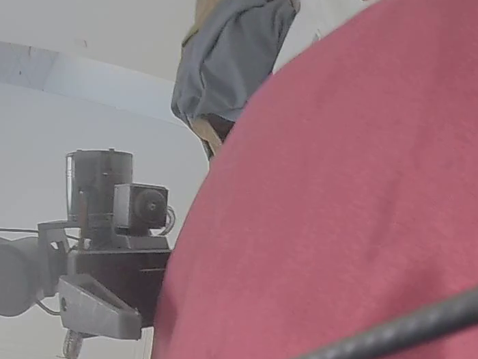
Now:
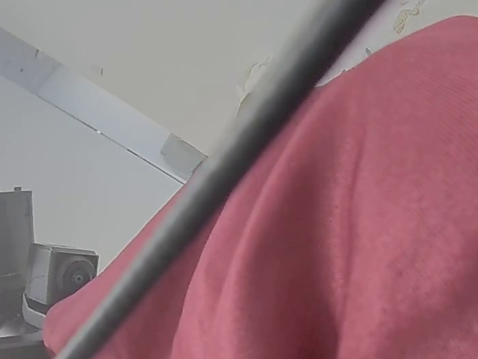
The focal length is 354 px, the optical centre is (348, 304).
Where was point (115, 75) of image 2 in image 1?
[100, 42]
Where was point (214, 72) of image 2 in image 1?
[190, 6]
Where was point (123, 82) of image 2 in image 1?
[110, 46]
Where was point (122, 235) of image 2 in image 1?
hidden
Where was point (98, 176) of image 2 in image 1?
[117, 146]
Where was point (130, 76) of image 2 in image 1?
[114, 38]
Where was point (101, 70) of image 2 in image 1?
[85, 43]
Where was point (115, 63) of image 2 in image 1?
[96, 31]
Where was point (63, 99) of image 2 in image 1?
[63, 84]
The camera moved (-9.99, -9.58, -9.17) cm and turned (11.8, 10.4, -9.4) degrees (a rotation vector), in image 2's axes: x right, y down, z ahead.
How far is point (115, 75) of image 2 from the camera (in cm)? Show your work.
Match in image 1: (100, 42)
Lens distortion: too large to triangulate
Estimated depth ≈ 162.4 cm
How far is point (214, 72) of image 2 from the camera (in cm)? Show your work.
Match in image 1: (190, 6)
Lens distortion: too large to triangulate
Estimated depth ≈ 144.3 cm
